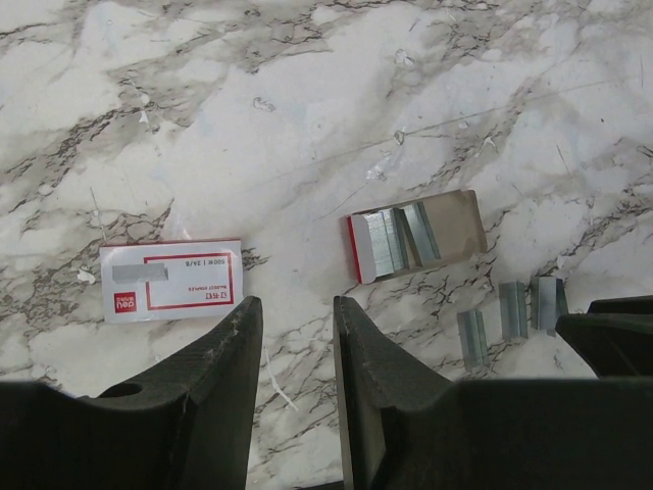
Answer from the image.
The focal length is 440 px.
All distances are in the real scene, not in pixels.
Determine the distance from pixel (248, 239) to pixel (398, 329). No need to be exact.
10cm or so.
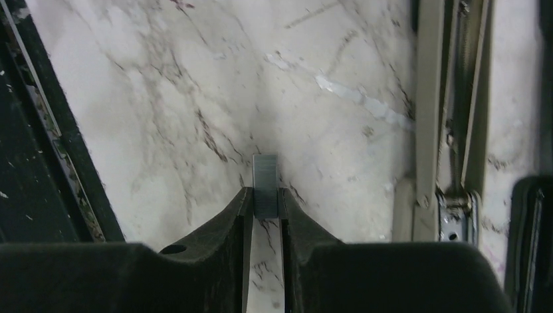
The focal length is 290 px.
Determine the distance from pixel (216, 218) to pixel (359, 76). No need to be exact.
10cm or so.
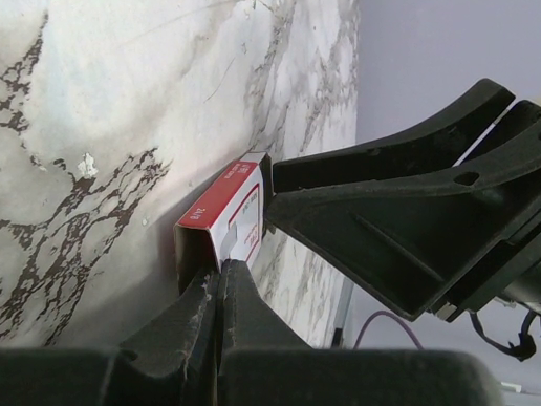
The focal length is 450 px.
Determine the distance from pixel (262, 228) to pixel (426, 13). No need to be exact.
54cm or so.
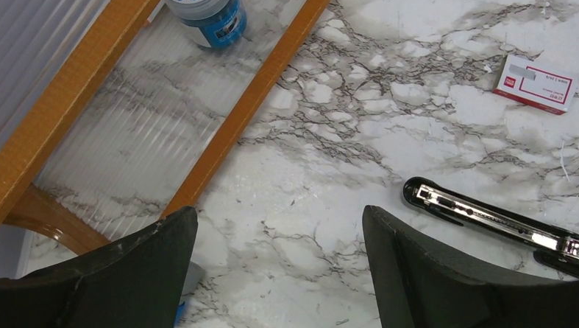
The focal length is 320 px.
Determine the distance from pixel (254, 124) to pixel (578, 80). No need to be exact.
33cm or so.
